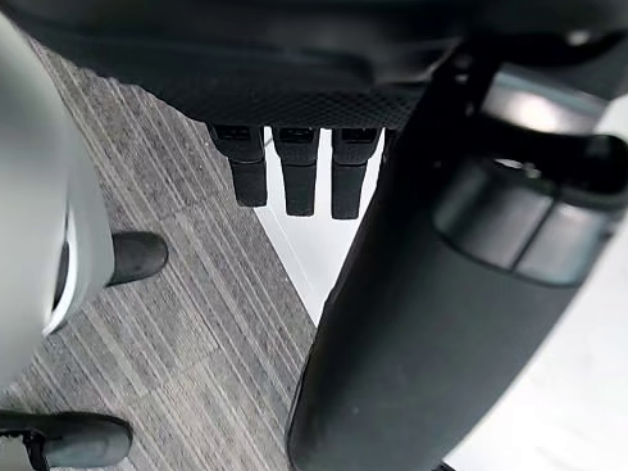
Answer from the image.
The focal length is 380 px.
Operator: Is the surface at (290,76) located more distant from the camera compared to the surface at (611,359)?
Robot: no
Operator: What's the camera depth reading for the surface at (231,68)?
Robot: 6.2 cm
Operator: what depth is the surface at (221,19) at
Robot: 4.9 cm
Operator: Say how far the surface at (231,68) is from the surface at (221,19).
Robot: 1.3 cm
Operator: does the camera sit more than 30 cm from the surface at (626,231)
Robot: no
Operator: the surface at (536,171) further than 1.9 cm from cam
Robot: yes
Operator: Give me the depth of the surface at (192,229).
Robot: 60.8 cm
